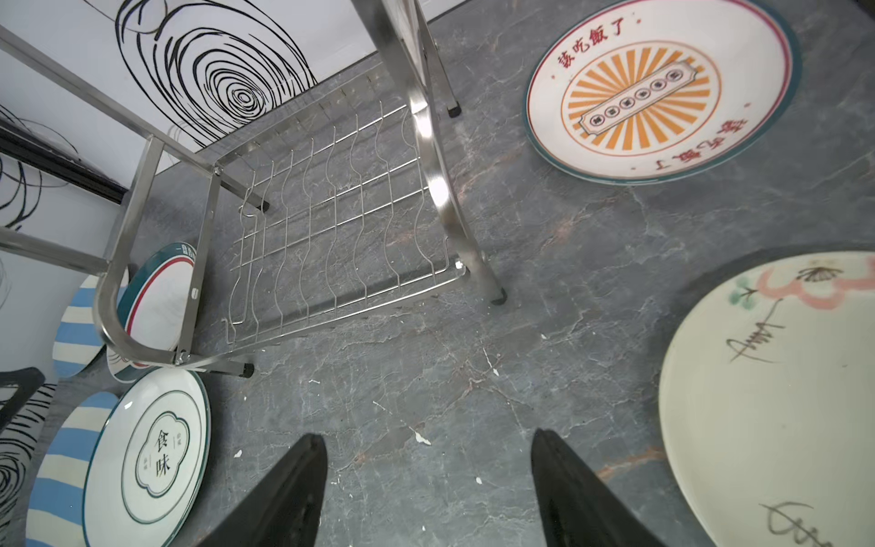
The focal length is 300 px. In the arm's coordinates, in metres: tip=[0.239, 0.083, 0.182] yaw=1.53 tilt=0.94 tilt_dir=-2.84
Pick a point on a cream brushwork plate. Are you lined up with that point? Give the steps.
Cream brushwork plate: pixel (780, 402)
Going straight down, the gripper lands at: (516, 423)
Error right in the image ≈ 0.159 m
Error up in the image ≈ 0.011 m
Image right, in the arm's axes = (cos(yaw), sin(yaw)) = (cos(1.53), sin(1.53)) = (0.041, 0.999)
Image up, in the arm's axes = (-sin(yaw), cos(yaw)) = (-0.999, 0.041)
Move = error right * image right + error up * image up = 0.159 * (0.041, 0.999) + 0.011 * (-0.999, 0.041) = (-0.004, 0.159) m
Target = tip + move = (0.239, 0.083) + (-0.004, 0.159) = (0.235, 0.242) m
Distance to move = sqrt((-0.004)^2 + 0.159^2) = 0.159 m
Lined up (within 0.02 m)? 0.159 >= 0.02, so no
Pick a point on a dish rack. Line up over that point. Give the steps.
Dish rack: pixel (438, 189)
Going straight down, the gripper lands at: (516, 423)
Error right in the image ≈ -0.007 m
Error up in the image ≈ 0.115 m
Image right, in the arm's axes = (cos(yaw), sin(yaw)) = (cos(1.53), sin(1.53)) = (0.041, 0.999)
Image up, in the arm's axes = (-sin(yaw), cos(yaw)) = (-0.999, 0.041)
Move = error right * image right + error up * image up = -0.007 * (0.041, 0.999) + 0.115 * (-0.999, 0.041) = (-0.115, -0.002) m
Target = tip + move = (0.239, 0.083) + (-0.115, -0.002) = (0.124, 0.081) m
Distance to move = sqrt((-0.115)^2 + (-0.002)^2) = 0.115 m
Lined up before the move (within 0.02 m)? 0.115 >= 0.02, so no
